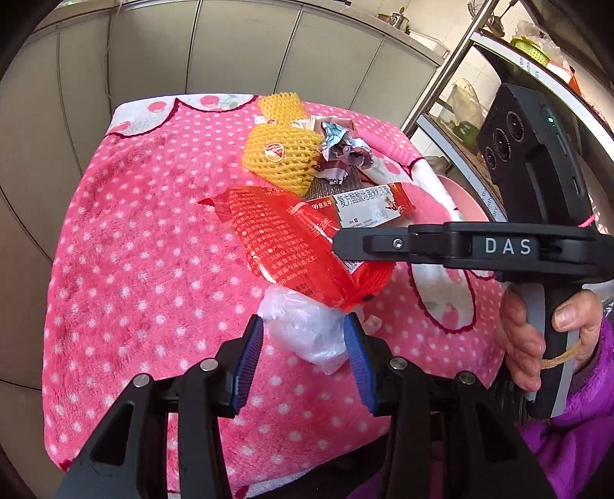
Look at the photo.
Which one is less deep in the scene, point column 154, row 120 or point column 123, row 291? point column 123, row 291
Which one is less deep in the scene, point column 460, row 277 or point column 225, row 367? point column 225, row 367
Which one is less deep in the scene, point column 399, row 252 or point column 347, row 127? point column 399, row 252
